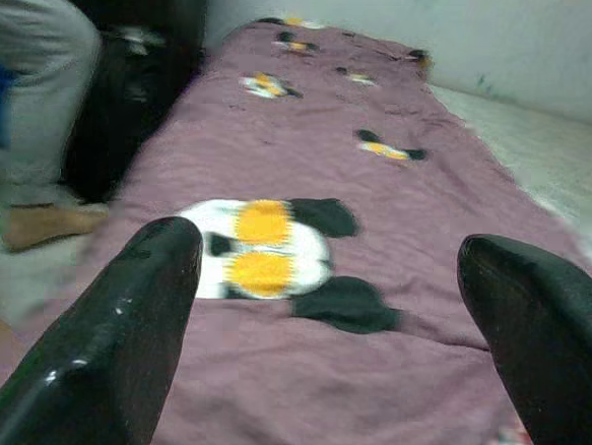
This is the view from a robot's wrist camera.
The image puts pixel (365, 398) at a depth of 27.8 cm.
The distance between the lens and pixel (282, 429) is 25.6 cm.
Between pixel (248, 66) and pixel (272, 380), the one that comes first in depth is pixel (272, 380).
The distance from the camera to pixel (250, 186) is 54.1 cm.
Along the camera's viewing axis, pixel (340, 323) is 34.2 cm out.
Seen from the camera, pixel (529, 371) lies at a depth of 7.3 cm.
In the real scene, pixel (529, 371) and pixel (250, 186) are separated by 48.4 cm, point to point.
